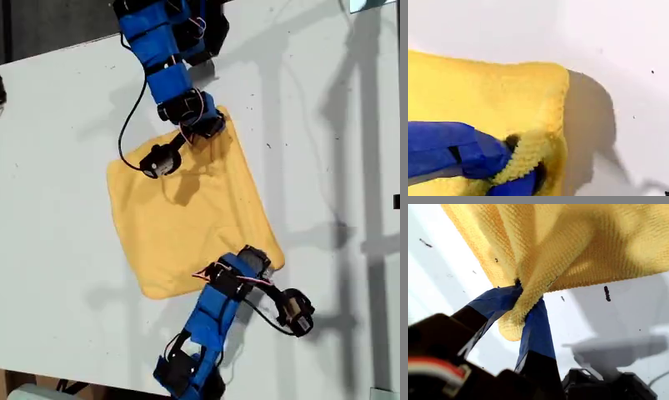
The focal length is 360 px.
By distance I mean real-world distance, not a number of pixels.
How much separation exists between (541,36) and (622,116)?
42 millimetres

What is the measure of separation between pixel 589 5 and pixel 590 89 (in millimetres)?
29

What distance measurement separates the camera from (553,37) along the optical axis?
0.132 m

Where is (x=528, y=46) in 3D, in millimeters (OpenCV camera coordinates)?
(-4, -19, 137)

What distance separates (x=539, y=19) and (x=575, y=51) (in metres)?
0.018

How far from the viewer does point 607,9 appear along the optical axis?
0.404ft

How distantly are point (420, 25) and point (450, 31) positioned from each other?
0.051 feet

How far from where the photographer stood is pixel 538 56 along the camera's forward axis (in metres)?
0.136

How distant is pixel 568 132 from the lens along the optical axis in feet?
0.441

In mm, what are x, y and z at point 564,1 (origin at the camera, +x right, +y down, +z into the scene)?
(9, -34, 129)

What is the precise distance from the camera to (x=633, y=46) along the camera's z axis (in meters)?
0.120

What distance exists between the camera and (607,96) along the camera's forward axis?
0.414 feet

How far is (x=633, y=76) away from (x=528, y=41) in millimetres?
41

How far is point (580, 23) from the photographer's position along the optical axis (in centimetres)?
12.8

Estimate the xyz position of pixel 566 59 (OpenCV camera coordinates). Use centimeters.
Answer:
(1.0, -1.4, 13.1)

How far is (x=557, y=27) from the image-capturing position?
13.1 cm

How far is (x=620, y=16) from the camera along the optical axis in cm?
12.1
